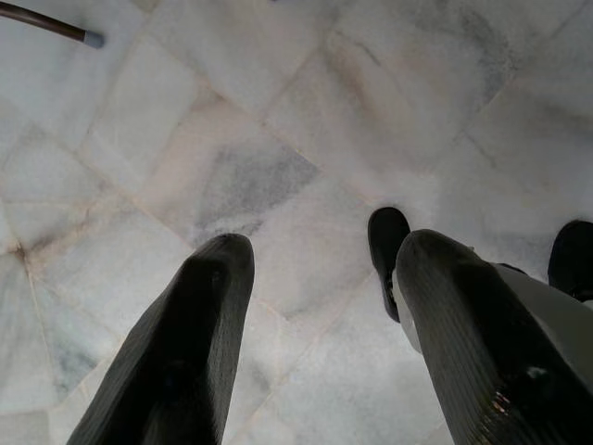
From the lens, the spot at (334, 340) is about 672 mm away.
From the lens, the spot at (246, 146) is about 671 mm away.
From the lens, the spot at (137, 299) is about 715 mm away.
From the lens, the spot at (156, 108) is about 687 mm away.
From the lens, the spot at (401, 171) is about 642 mm away.
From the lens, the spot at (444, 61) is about 625 mm away.
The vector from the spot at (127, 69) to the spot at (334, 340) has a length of 623 mm.
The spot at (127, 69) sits 690 mm from the camera.
